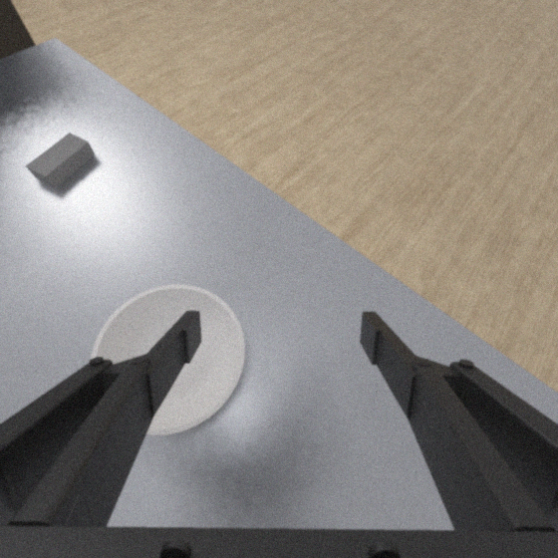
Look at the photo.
[INFO] the block seen at column 61, row 159 depth estimate (inches): 10.6
[INFO] the bowl seen at column 207, row 365 camera distance (inches): 8.5
[INFO] the block seen at column 61, row 159 ↔ the bowl seen at column 207, row 365 distance (inches): 8.9
[INFO] z offset the spot at column 455, row 17 from the spot at column 133, row 192 (inches): 59.6
[INFO] the spot at column 458, row 45 distance from lens (inches): 65.2
